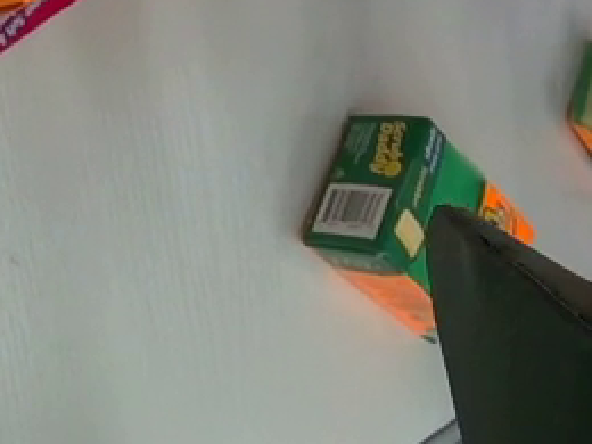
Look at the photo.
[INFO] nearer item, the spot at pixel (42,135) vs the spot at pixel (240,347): spot at pixel (42,135)
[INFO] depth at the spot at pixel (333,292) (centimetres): 44.8
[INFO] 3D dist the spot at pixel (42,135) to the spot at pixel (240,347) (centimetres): 14.0
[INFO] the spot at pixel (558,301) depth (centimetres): 10.4
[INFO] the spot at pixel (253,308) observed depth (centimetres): 40.9
